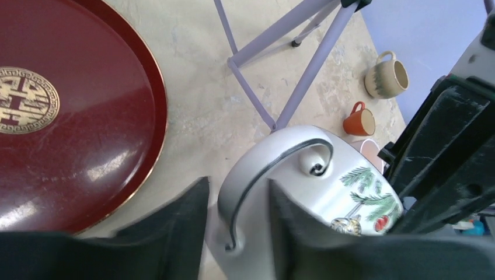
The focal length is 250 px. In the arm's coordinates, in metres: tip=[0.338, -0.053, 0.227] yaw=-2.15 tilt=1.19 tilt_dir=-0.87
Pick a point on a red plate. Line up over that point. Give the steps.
Red plate: at (83, 95)
Going straight down, the gripper lands at: (145, 195)
Offset right in the image ~ -0.084 m
Offset up in the image ~ 0.112 m
Image right, in the arm's axes = (cos(yaw), sin(yaw)) = (cos(-2.15), sin(-2.15)) = (-0.547, -0.837)
Image up, in the arm's axes = (-sin(yaw), cos(yaw)) = (0.837, -0.547)
Move = offset right * image right + offset up * image up = -0.084 * (-0.547, -0.837) + 0.112 * (0.837, -0.547) = (0.140, 0.009) m
Goal = tip + move = (0.338, -0.053) + (0.140, 0.009) = (0.478, -0.044) m
Distance to move = sqrt(0.140**2 + 0.009**2) = 0.140 m
Lined up before the move (within 0.02 m)? 0.140 >= 0.02, so no
